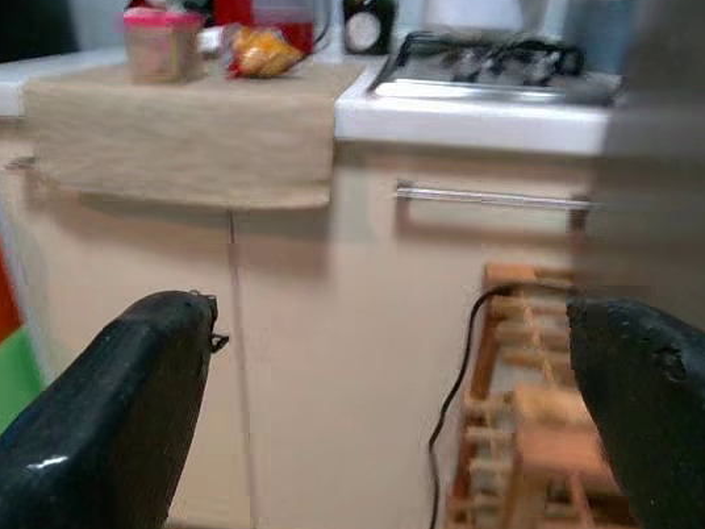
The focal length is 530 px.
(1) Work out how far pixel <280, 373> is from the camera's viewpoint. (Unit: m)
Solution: 0.692 m
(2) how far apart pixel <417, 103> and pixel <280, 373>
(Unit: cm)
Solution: 37.6 cm
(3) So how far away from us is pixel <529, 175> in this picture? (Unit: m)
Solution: 0.527 m
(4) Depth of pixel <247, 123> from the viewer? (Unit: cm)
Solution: 52.6 cm
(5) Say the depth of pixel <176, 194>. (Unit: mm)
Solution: 560 mm
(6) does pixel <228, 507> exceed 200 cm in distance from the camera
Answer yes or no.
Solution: no
